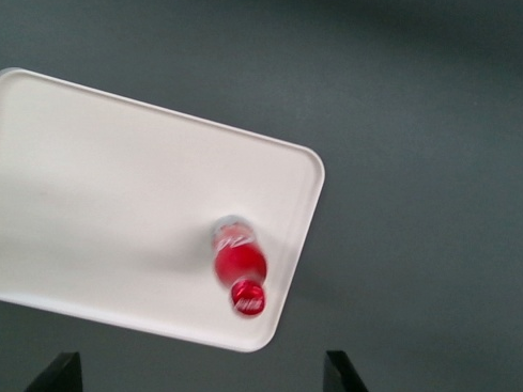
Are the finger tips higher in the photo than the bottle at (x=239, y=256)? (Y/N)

N

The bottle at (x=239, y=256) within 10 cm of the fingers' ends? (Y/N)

N

